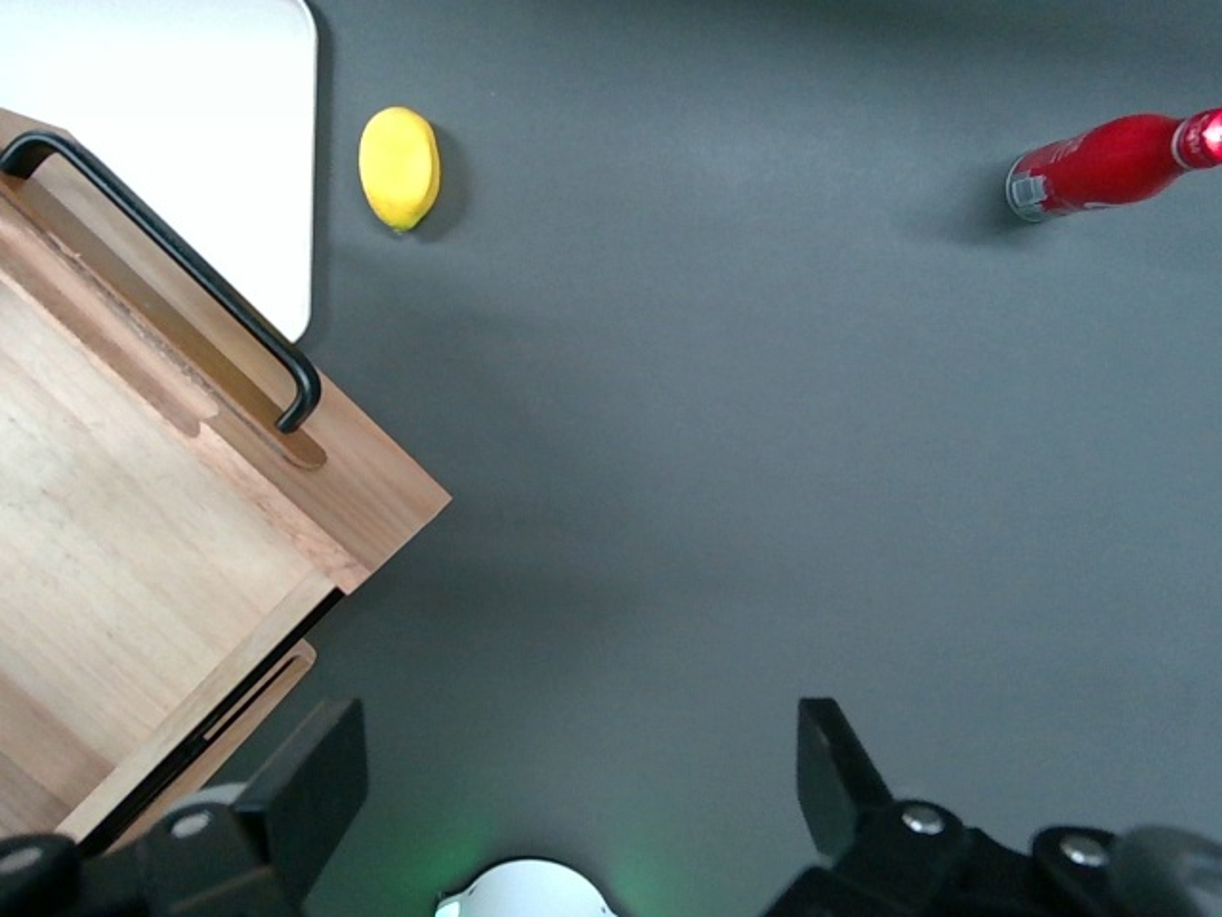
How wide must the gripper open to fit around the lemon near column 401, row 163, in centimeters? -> 5.7
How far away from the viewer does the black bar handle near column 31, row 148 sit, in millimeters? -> 297
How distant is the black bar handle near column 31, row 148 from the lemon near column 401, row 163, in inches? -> 10.1
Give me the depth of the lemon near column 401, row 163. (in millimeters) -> 523
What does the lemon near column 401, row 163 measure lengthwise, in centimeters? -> 8.6
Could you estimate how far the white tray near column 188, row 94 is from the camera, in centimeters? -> 54.9
